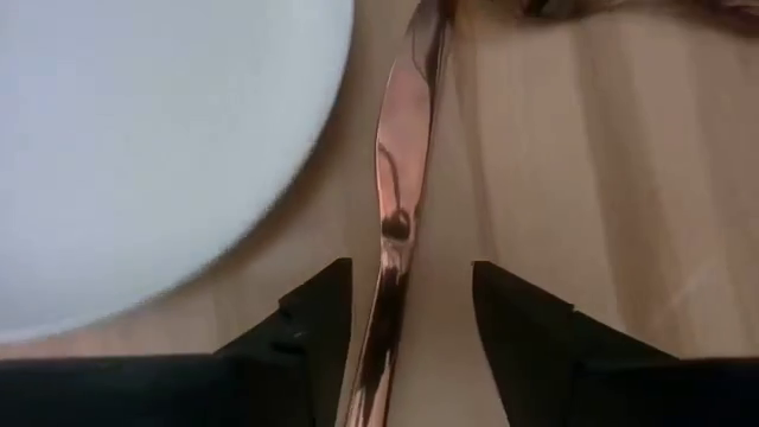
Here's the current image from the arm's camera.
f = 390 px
jaw alignment to the knife at 407,113 ... Left 0.2 centimetres; up 4.4 centimetres.
the plate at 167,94 side relative to gripper (left/right) ... Left.
tool tip to the plate along axis ... 3.4 centimetres.
tool tip to the knife at 407,113 along axis ... 4.4 centimetres.
Image-frame vertical shift to point the fingers at the plate ... Up.
